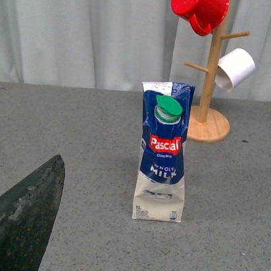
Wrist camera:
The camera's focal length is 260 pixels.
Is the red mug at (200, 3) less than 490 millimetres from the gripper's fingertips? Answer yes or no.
Yes.
